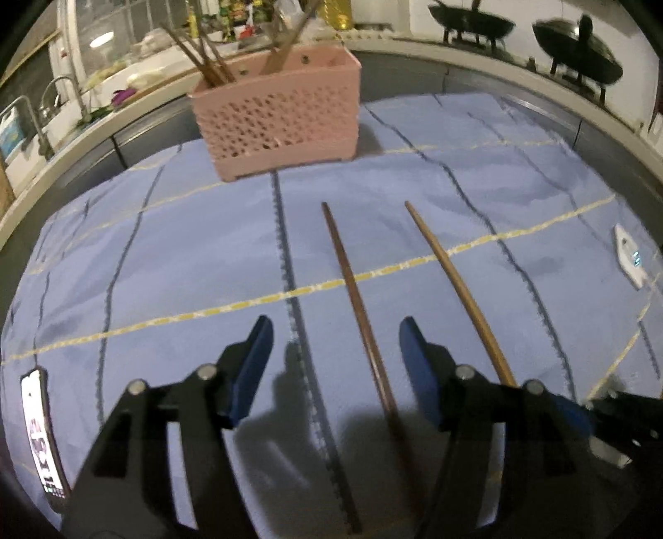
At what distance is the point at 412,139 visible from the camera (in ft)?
0.95

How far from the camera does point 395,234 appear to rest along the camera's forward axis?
0.19 metres

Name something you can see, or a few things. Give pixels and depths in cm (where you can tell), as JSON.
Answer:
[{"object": "basket", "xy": [281, 120], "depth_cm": 21.2}, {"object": "phone", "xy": [42, 435]}, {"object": "lighter chopstick", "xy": [460, 284], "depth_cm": 16.0}, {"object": "darker chopstick", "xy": [352, 290], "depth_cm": 16.3}, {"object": "cloth", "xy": [165, 257], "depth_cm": 18.4}]

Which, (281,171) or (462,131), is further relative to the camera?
(462,131)

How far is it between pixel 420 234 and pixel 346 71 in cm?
16.0

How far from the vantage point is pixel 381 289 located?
0.533 feet

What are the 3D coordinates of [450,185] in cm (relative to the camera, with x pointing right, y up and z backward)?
(11.1, 7.5, -22.2)

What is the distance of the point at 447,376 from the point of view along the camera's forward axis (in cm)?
7.6

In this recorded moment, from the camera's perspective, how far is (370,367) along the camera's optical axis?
134 millimetres

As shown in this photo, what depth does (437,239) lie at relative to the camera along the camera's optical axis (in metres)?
0.18

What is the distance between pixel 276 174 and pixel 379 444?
243mm

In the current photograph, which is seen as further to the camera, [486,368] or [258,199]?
[258,199]

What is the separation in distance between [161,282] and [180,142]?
52.6 cm

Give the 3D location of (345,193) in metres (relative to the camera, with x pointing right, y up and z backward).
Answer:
(0.008, 0.061, -0.221)

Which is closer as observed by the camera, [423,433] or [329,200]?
[423,433]

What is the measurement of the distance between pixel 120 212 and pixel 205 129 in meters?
0.17

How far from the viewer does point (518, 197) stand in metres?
0.21

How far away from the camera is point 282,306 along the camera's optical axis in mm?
158
